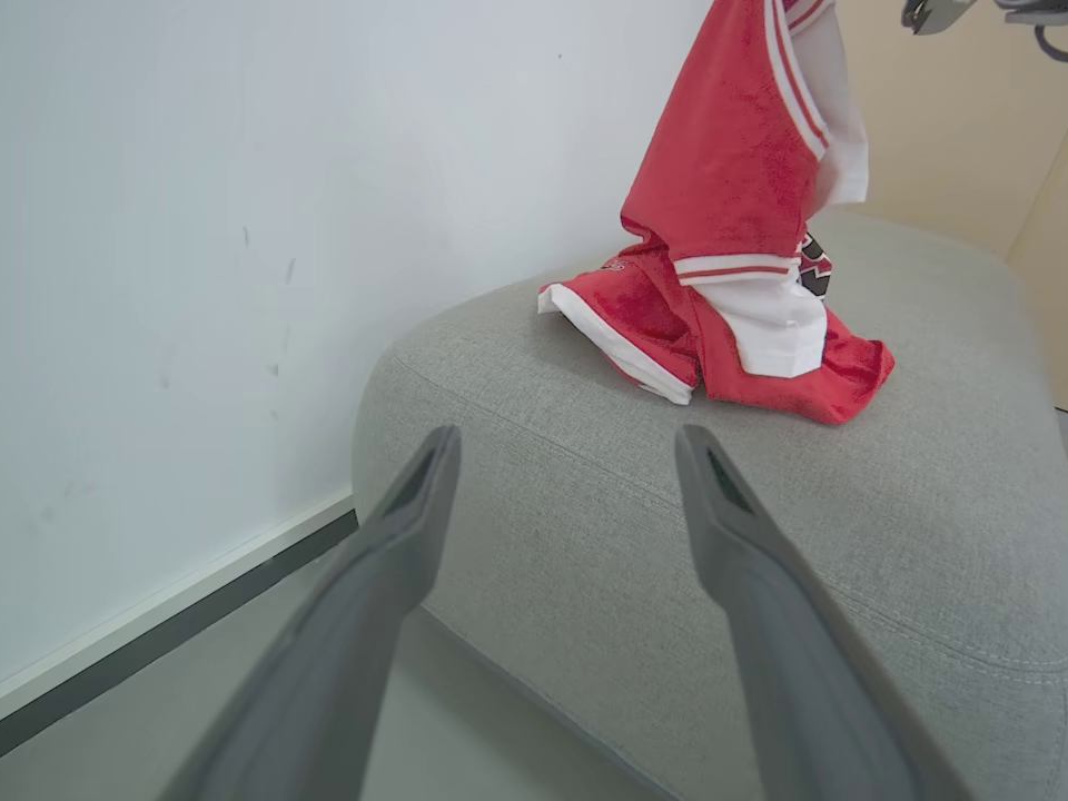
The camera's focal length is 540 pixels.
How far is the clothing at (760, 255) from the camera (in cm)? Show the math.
Real size: about 20.7 cm
Opposite edges: (674, 401), (852, 102)
Apparent size = sqrt((852 - 674)^2 + (401 - 102)^2) = 348 px
Depth = focal length * real size / apparent size = 540 * 20.7 / 348 = 32.1 cm
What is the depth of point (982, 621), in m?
0.281
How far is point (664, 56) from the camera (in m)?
0.848
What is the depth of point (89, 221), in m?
0.355
